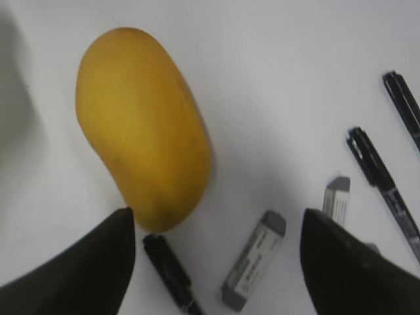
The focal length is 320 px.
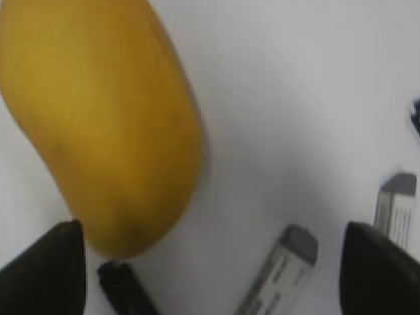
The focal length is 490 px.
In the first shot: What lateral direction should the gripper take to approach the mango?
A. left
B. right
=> A. left
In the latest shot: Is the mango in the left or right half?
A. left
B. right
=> A. left
